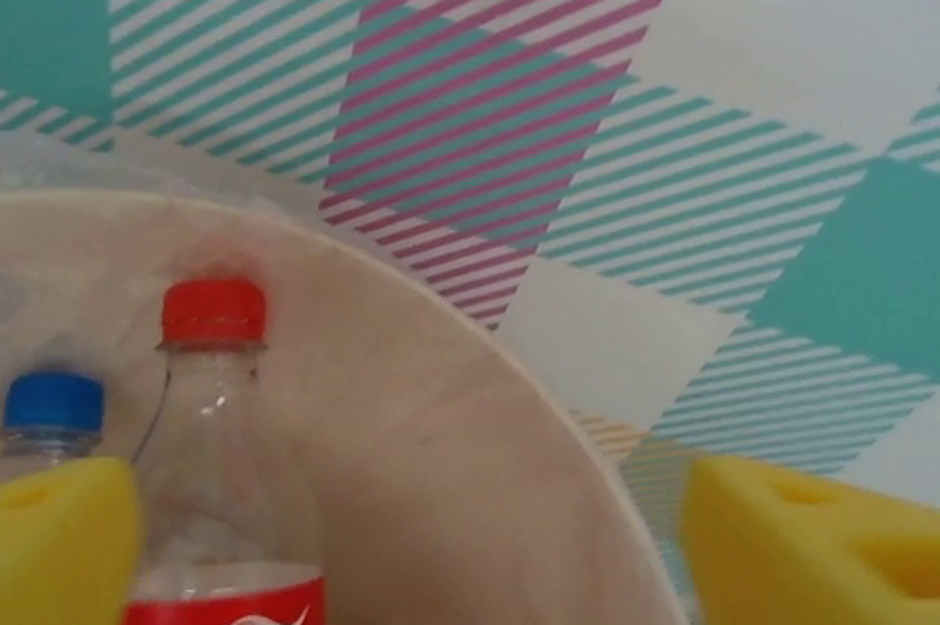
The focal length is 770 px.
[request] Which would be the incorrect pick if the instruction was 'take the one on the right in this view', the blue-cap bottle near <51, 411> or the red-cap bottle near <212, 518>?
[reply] the blue-cap bottle
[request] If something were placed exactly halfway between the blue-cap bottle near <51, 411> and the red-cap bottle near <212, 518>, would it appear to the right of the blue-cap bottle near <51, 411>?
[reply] yes
